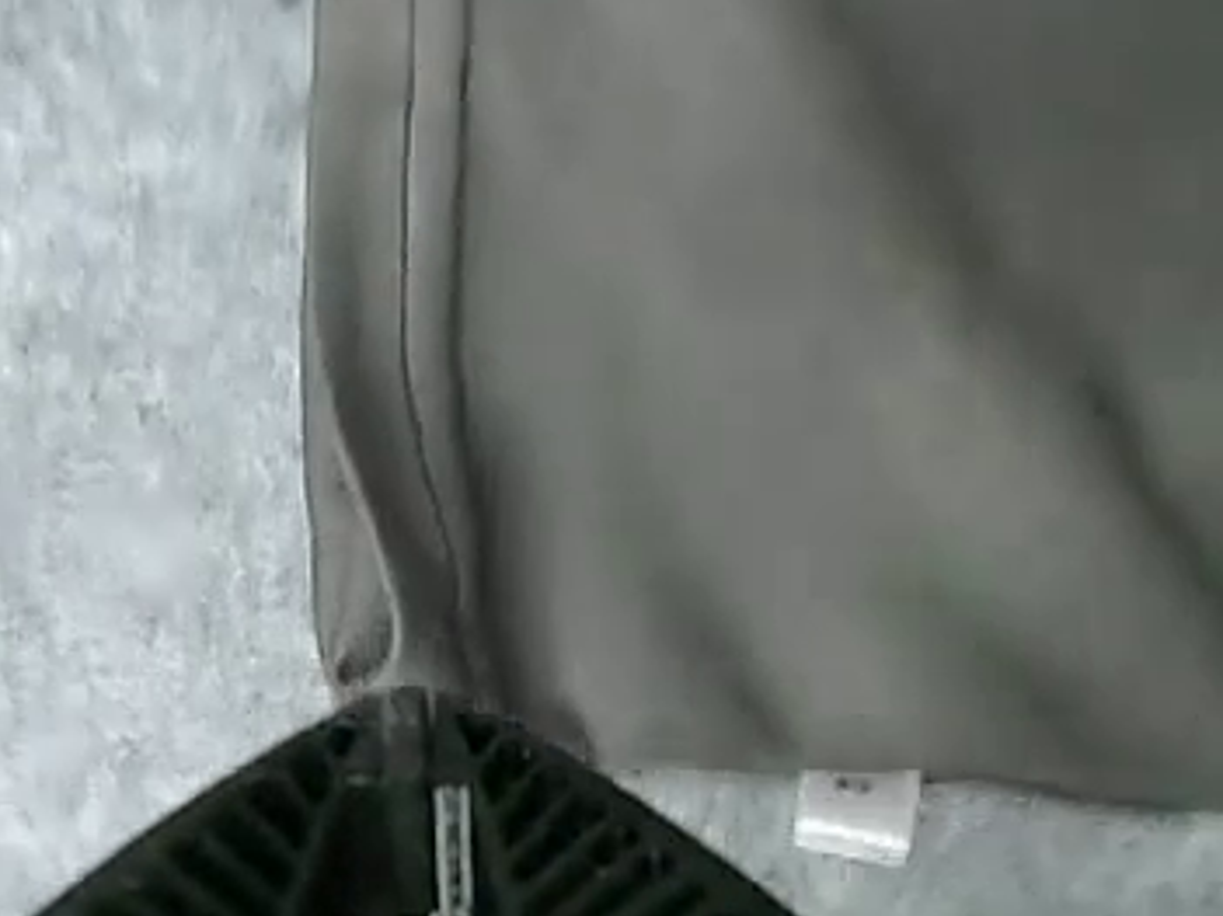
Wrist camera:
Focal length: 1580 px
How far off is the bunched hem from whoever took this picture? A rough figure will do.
Approximately 8 inches.
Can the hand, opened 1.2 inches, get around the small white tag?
Yes
